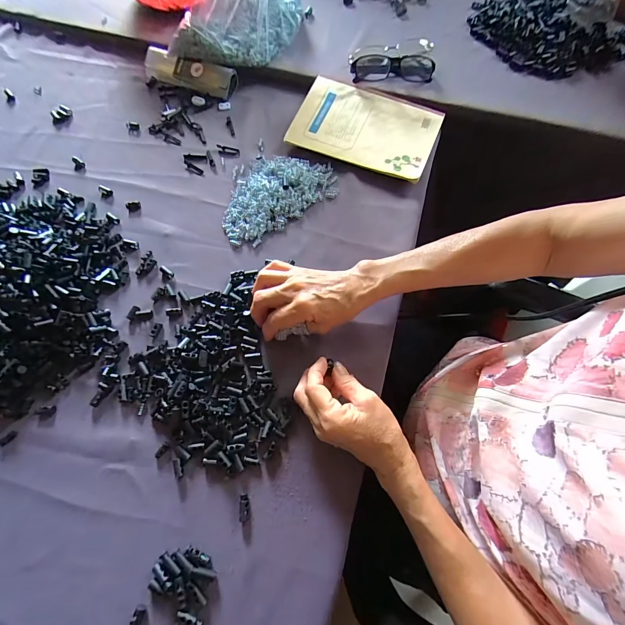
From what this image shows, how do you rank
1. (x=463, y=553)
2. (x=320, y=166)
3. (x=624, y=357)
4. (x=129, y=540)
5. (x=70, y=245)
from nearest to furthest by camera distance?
1. (x=624, y=357)
2. (x=463, y=553)
3. (x=129, y=540)
4. (x=70, y=245)
5. (x=320, y=166)

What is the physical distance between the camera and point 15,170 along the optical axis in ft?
1.652

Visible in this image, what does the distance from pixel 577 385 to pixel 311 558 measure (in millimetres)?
274

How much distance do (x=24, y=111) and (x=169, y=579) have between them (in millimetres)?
722

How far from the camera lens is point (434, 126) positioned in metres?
0.509

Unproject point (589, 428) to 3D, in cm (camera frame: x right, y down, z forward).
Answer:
(18.5, 7.7, 21.6)

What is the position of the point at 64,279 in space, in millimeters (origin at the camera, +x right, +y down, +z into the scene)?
(-298, -39, 396)

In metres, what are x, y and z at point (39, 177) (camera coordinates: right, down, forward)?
(-0.405, -0.199, 0.493)

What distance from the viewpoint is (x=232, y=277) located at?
41.8cm

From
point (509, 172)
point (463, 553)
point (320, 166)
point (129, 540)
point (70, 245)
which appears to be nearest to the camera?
point (463, 553)

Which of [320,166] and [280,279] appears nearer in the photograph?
[280,279]

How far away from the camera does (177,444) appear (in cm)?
34.3

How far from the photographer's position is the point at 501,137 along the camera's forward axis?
1.701ft

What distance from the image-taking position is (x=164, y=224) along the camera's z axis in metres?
0.459

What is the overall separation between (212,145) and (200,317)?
28.8 cm

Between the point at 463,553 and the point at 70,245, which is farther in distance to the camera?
the point at 70,245

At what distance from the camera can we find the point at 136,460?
345mm

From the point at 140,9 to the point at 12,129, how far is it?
318 millimetres

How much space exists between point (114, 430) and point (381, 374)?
299 mm

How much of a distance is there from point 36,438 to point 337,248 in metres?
0.411

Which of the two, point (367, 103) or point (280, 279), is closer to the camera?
point (280, 279)

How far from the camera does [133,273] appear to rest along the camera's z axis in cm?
42.9

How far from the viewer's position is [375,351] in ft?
1.259
